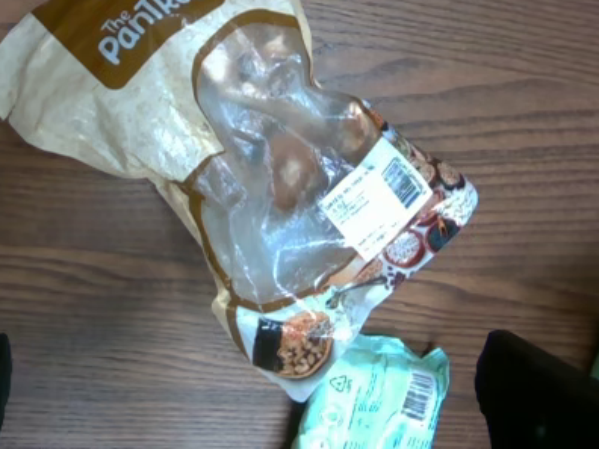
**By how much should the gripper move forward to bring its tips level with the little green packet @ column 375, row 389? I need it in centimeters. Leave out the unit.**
11.2

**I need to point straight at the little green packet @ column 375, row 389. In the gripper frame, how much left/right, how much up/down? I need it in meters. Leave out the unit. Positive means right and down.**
0.073, 0.141

